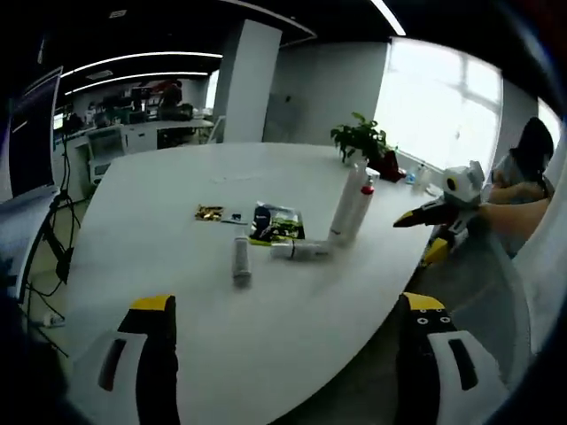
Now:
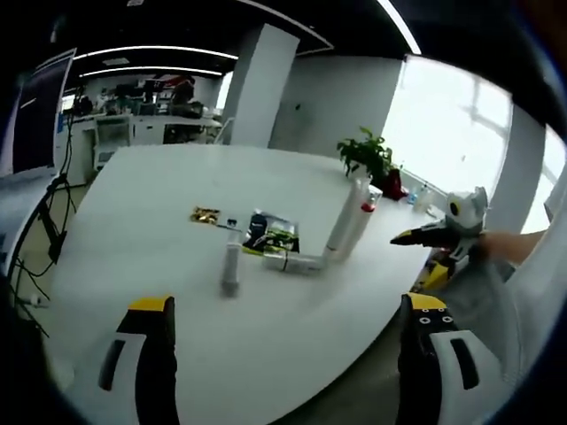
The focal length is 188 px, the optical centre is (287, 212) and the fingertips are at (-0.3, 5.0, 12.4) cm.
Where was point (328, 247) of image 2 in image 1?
[333, 231]
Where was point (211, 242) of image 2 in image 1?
[218, 238]
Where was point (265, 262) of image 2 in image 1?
[273, 251]
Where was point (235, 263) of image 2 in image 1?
[245, 255]
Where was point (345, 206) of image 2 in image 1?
[346, 191]
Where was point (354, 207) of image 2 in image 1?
[354, 191]
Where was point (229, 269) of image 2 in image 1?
[239, 262]
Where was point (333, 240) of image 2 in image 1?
[337, 224]
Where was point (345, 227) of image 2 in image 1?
[347, 210]
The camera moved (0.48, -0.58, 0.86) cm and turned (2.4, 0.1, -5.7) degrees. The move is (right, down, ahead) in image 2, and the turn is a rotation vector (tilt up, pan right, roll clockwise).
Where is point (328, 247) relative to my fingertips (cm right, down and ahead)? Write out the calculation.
Match in image 1: (333, 231)
Lens distortion: small
Corrected for the turn = (333, 231) rotated by (-2.4, -0.1, 5.7) degrees = (330, 243)
Shift in y = 243 - 247 = -4 px, too small to triangulate
Depth by eye: about 37.6 cm
Right of the camera: about 8.4 cm
Down from the camera: about 7.1 cm
From the fingertips = (right, down, depth) - fingertips = (8.4, 7.1, 37.6) - (-0.3, 5.0, 12.4) = (8.7, 2.1, 25.2) cm
Is that point where the fingertips would close? no
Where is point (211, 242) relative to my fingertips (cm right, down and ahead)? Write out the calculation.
Match in image 1: (218, 238)
Lens distortion: small
Corrected for the turn = (218, 238) rotated by (-2.4, -0.1, 5.7) degrees = (215, 239)
Shift in x = 215 - 211 = 4 px, too small to triangulate
Depth by eye: about 34.3 cm
Right of the camera: about -14.8 cm
Down from the camera: about 5.7 cm
From the fingertips = (right, down, depth) - fingertips = (-14.8, 5.7, 34.3) - (-0.3, 5.0, 12.4) = (-14.5, 0.7, 21.9) cm
Is that point where the fingertips would close? no
